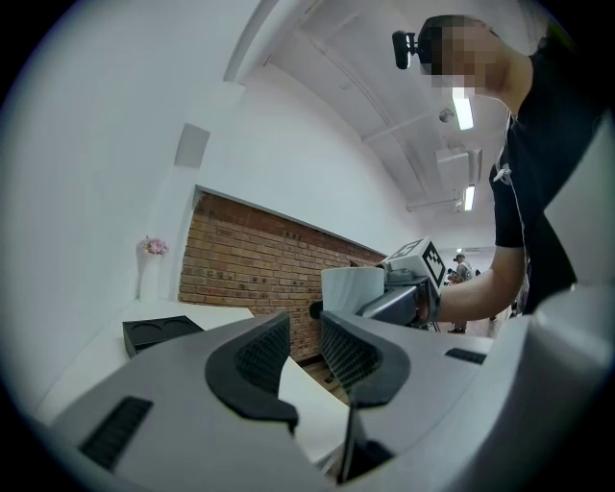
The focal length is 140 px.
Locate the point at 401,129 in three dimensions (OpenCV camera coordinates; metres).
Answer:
(1.468, -1.800, 1.637)

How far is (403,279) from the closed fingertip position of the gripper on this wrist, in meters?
0.134

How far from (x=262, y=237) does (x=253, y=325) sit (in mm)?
1035

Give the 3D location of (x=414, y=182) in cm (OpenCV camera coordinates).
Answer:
(233.0, -136.6, 254.1)

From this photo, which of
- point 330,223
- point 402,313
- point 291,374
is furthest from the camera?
point 330,223

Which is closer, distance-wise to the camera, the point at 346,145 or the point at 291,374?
the point at 291,374

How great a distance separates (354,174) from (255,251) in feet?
4.792

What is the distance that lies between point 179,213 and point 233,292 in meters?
0.606

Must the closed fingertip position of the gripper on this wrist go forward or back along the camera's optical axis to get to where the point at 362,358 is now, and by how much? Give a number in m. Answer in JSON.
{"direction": "back", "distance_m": 0.042}

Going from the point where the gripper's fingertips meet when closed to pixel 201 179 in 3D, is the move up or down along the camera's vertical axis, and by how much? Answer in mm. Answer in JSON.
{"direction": "up", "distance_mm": 444}

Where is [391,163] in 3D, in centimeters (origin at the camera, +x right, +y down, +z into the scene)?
(157.4, -150.9, 223.7)

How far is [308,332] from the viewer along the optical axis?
131.4 centimetres

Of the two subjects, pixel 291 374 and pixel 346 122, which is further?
pixel 346 122

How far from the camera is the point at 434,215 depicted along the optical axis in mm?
3720

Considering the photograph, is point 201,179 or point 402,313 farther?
point 201,179

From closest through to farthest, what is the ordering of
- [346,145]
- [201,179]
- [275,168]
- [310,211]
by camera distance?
[201,179]
[275,168]
[310,211]
[346,145]

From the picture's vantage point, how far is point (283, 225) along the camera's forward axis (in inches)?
46.71

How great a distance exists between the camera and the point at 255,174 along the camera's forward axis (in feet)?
2.967

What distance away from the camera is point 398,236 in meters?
2.503

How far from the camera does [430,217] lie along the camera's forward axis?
3.841 metres

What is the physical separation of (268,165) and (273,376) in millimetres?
1139

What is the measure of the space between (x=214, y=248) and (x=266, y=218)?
17.23 inches

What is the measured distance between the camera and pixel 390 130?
58.50 inches

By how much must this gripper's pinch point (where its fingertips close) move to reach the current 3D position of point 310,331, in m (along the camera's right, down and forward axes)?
(0.041, 0.803, 1.217)

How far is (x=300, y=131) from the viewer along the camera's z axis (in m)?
1.144

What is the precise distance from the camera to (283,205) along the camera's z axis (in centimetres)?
104.2

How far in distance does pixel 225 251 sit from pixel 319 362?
59.53 inches
